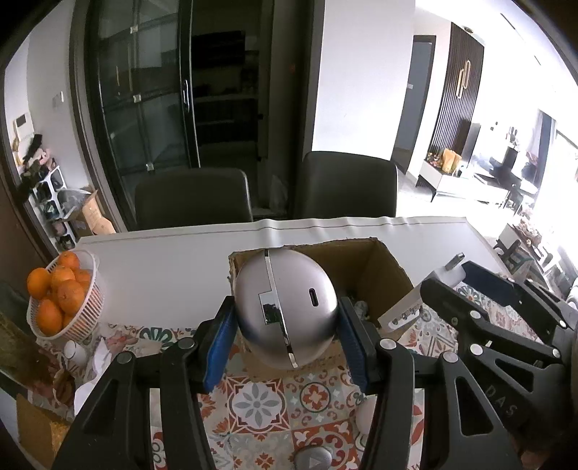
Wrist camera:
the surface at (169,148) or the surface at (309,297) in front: The surface at (309,297).
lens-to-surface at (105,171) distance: 117 centimetres.
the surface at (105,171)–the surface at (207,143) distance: 188 centimetres.
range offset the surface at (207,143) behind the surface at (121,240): 229 centimetres.
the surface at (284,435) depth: 24 centimetres.
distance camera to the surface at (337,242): 33 centimetres.
